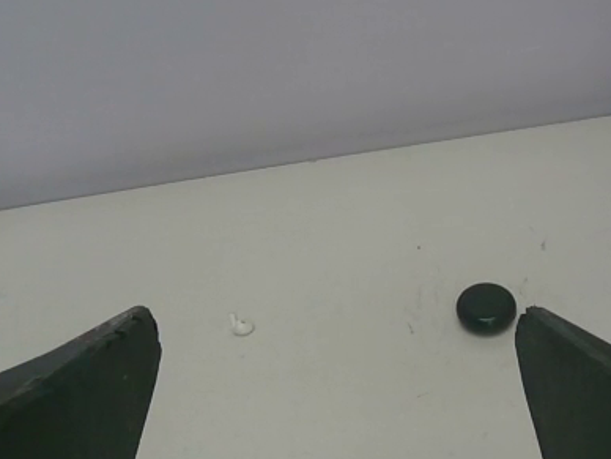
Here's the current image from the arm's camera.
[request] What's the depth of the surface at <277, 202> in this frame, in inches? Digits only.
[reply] 28.0
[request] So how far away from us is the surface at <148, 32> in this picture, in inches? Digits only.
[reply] 27.4
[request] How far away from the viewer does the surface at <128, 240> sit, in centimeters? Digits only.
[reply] 72.7
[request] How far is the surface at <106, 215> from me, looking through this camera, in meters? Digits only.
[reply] 0.782
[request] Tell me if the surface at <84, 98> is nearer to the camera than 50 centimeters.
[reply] No
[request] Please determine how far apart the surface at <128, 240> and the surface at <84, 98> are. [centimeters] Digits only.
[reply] 18.4
